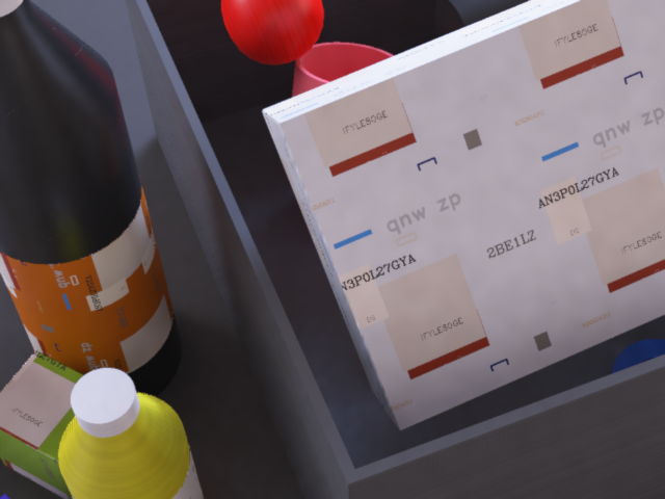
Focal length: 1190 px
I'd like the distance from the camera to the bottle at (125, 443). [centimeters]
Answer:
56.3cm
I'd like the distance from the camera to the surface at (120, 359). [centimeters]
Answer:
69.4cm
I'd like the distance from the camera to the surface at (111, 460). [centimeters]
Answer:
56.4cm
I'd like the distance from the camera to the surface at (460, 6). [centimeters]
Answer:
72.3cm
I'd like the distance from the camera to the surface at (83, 498). [centimeters]
Answer:
57.7cm
I'd like the distance from the camera to the surface at (455, 23). [centimeters]
Answer:
73.3cm
Along the viewing direction, how far away is the surface at (617, 49) (centimeters)?
Answer:
56.0cm
How far off is the surface at (17, 263) from whoever took this picture (centimeters)?
Answer:
62.1cm
